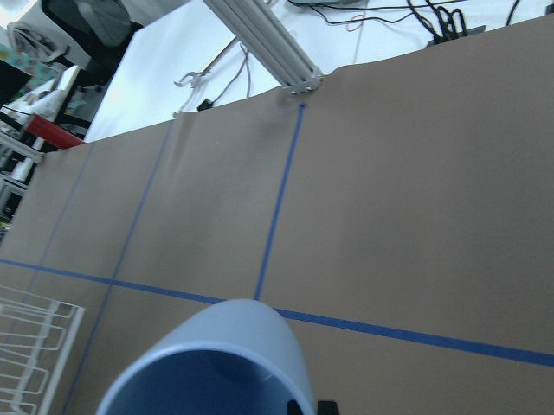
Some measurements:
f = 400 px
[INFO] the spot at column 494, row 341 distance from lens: 375 millimeters
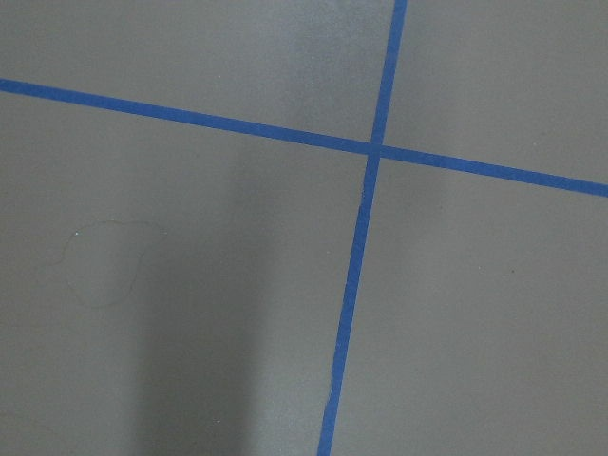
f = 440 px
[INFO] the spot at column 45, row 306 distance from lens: 349 millimeters
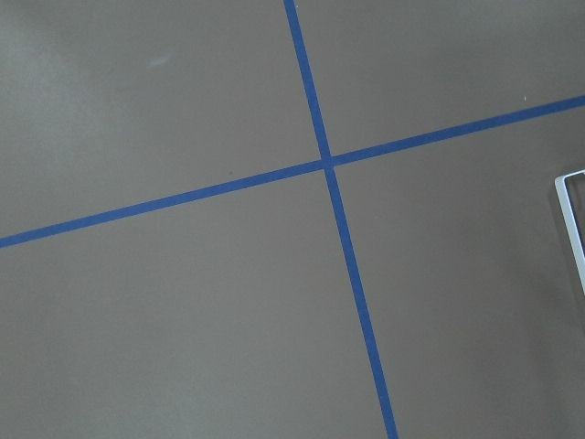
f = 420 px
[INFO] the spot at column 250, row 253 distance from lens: 427 millimeters
